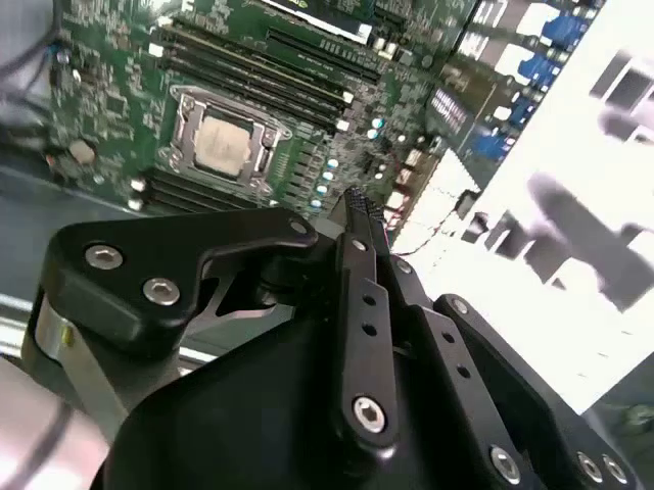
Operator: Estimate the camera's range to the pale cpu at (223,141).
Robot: 9.0 inches
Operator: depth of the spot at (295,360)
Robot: 3.0 inches
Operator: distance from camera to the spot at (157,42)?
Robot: 8.0 inches
